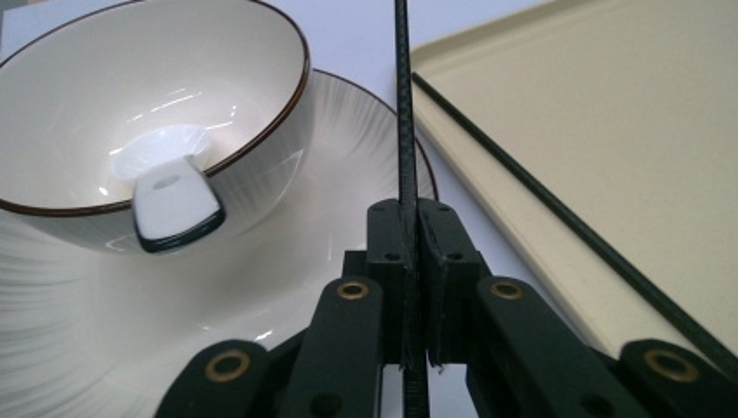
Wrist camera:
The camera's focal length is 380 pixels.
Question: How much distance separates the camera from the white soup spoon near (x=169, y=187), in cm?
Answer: 8.5 centimetres, roughly.

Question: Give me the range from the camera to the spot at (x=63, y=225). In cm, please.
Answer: 10.3 centimetres, roughly.

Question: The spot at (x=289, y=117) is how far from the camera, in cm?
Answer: 11.8 centimetres, roughly.

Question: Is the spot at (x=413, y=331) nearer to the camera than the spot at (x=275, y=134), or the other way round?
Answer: It's the spot at (x=413, y=331).

